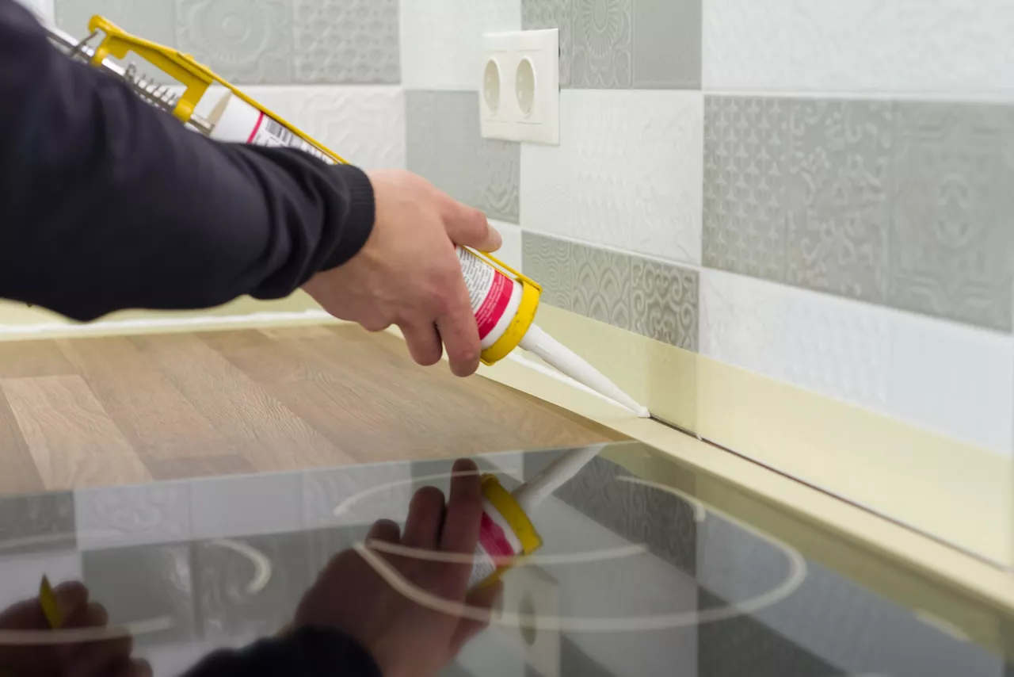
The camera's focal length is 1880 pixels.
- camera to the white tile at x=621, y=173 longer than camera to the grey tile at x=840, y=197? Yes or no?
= Yes.
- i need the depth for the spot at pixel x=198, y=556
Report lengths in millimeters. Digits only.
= 1314
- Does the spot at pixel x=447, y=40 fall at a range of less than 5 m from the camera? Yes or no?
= Yes.
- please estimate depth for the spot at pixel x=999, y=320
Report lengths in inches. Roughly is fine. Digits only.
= 51
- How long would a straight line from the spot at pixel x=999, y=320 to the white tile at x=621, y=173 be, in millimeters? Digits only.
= 511
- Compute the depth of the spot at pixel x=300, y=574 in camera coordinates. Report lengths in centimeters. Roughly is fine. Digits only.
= 127
